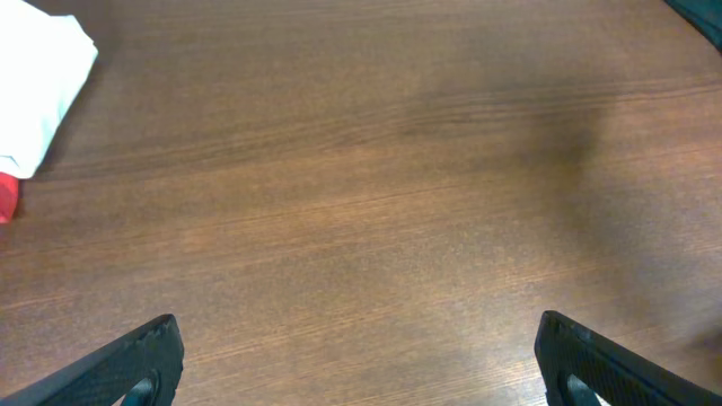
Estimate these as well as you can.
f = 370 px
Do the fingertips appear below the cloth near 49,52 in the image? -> Yes
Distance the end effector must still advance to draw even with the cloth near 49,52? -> About 28.6 centimetres
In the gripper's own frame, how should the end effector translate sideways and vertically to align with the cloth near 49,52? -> Left 28.5 centimetres / up 5.1 centimetres
